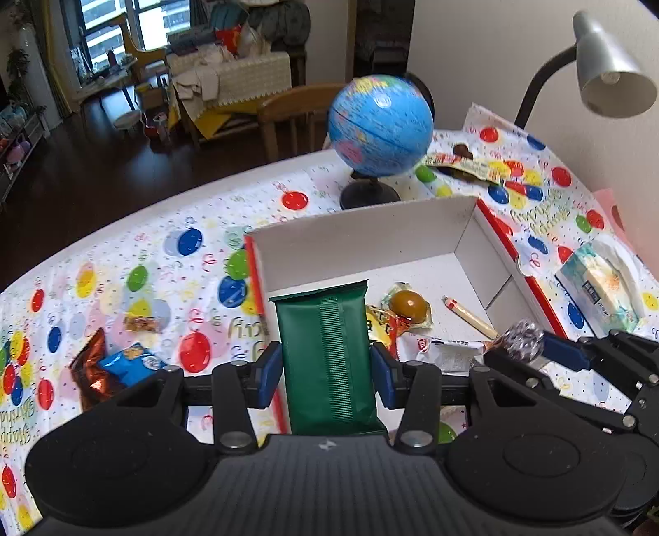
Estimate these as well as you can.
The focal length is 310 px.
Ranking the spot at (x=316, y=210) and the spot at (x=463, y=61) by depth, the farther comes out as the spot at (x=463, y=61).
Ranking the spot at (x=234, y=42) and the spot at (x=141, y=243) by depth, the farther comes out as the spot at (x=234, y=42).
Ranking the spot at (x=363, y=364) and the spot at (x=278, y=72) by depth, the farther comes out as the spot at (x=278, y=72).
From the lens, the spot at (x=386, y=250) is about 37.3 cm away.
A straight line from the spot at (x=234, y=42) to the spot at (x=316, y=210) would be 187.4 cm long.
